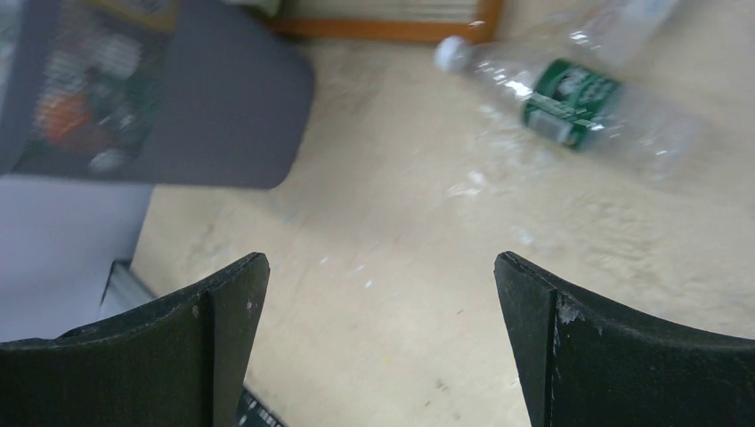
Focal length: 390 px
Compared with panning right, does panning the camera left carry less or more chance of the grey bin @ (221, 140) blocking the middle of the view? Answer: More
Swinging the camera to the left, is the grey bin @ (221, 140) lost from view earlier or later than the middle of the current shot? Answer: Later
